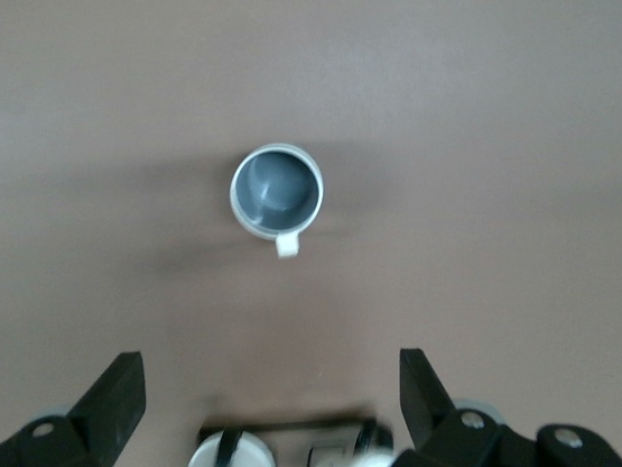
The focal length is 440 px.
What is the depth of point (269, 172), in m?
0.471
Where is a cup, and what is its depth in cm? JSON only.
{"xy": [277, 185], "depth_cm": 47.7}
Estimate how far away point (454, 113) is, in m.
0.471
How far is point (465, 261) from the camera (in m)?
0.504
